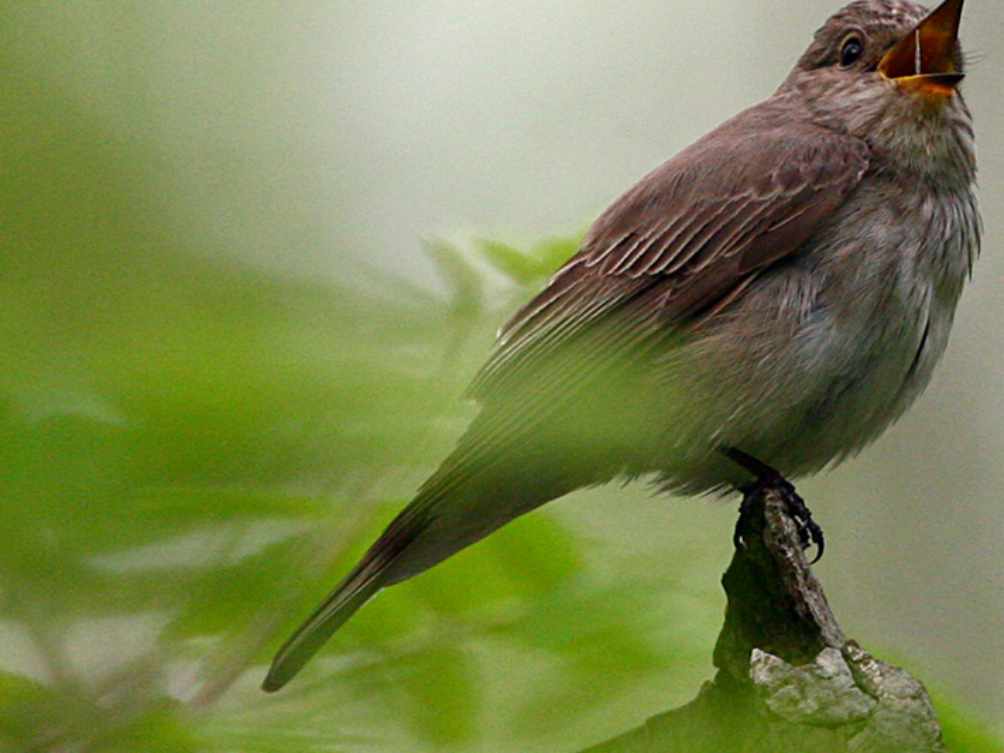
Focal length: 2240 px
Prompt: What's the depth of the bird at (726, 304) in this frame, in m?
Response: 0.332

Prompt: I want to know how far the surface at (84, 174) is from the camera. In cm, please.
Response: 15.1

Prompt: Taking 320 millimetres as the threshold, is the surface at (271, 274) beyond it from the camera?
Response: Nope.

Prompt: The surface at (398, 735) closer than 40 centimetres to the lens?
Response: Yep.

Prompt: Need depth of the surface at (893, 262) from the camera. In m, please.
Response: 0.334

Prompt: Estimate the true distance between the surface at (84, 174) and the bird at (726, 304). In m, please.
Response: 0.186

